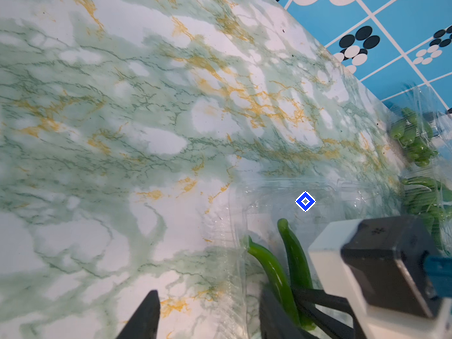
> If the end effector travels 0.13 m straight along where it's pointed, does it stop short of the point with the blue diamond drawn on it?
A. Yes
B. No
A.
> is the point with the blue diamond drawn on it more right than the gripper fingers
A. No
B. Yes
B.
